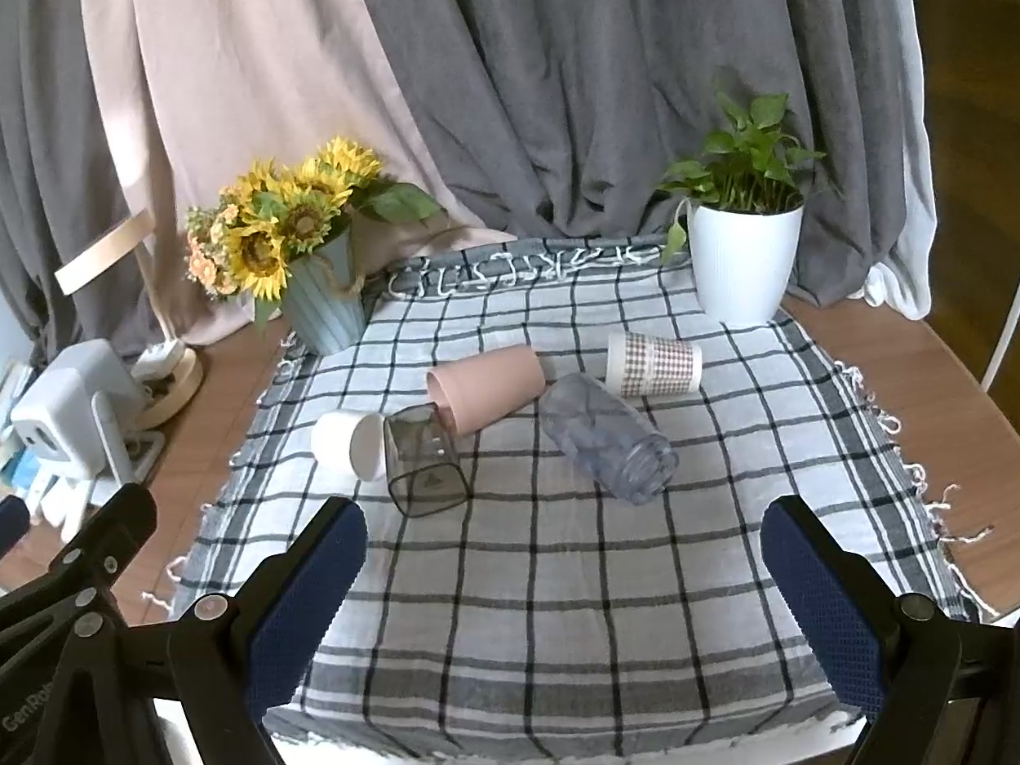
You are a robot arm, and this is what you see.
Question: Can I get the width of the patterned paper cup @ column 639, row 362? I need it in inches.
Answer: 2.2

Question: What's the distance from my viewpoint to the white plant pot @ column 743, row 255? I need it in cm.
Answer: 52.8

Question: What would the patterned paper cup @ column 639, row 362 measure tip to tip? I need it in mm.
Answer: 95

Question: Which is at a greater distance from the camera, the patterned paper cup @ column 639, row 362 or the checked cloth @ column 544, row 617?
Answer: patterned paper cup

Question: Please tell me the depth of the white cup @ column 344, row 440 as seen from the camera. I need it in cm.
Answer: 42.9

